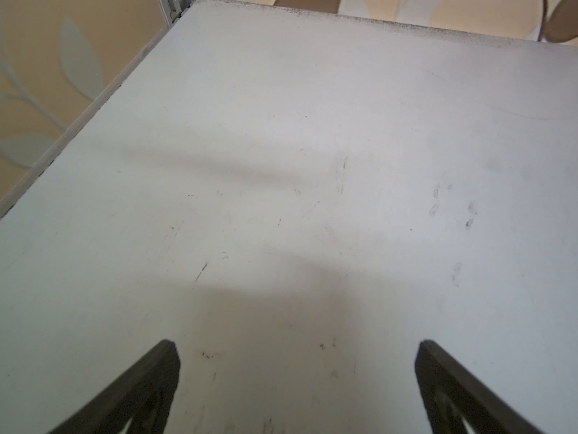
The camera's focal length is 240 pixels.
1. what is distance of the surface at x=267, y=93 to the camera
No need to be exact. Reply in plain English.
The surface at x=267, y=93 appears at a camera distance of 24 centimetres.
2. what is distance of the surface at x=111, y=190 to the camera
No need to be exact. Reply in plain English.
The surface at x=111, y=190 appears at a camera distance of 18 centimetres.
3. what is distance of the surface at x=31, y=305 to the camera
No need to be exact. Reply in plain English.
The surface at x=31, y=305 appears at a camera distance of 15 centimetres.
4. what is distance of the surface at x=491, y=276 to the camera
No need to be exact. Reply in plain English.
The surface at x=491, y=276 appears at a camera distance of 15 centimetres.
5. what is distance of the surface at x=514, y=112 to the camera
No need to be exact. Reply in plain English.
The surface at x=514, y=112 appears at a camera distance of 23 centimetres.
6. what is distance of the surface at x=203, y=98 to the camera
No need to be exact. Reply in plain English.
The surface at x=203, y=98 appears at a camera distance of 24 centimetres.
